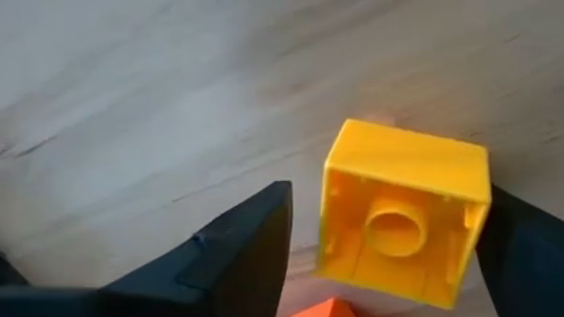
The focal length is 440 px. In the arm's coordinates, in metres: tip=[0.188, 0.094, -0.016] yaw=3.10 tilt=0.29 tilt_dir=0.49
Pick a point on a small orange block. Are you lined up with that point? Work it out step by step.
Small orange block: at (405, 178)
Where the gripper would land: (390, 205)
Gap right in the picture ≈ 0.005 m
Gap up in the picture ≈ 0.020 m
Picture right, in the arm's axes = (cos(yaw), sin(yaw)) = (cos(3.10), sin(3.10)) = (-0.999, 0.042)
Picture up, in the arm's axes = (-sin(yaw), cos(yaw)) = (-0.042, -0.999)
Move = gap right * picture right + gap up * picture up = 0.005 * (-0.999, 0.042) + 0.020 * (-0.042, -0.999) = (-0.006, -0.020) m
Target = tip + move = (0.188, 0.094) + (-0.006, -0.020) = (0.182, 0.074) m
Distance to move = sqrt((-0.006)^2 + (-0.020)^2) = 0.021 m
Lined up (within 0.02 m)? 0.021 >= 0.02, so no
